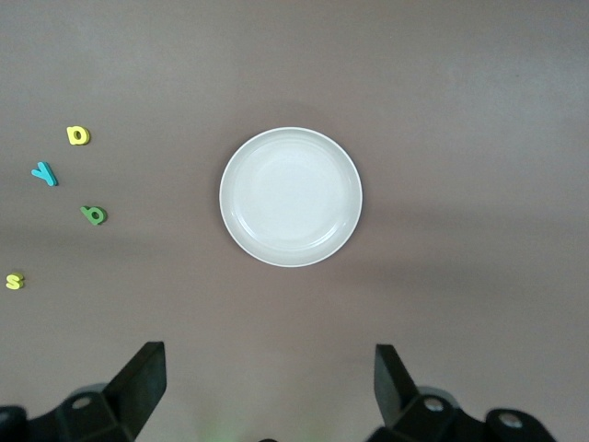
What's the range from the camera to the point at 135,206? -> Roughly 0.522 m.
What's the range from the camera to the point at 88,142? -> Roughly 0.496 m.
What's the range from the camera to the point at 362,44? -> Roughly 0.464 m.
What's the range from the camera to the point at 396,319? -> Roughly 0.574 m.
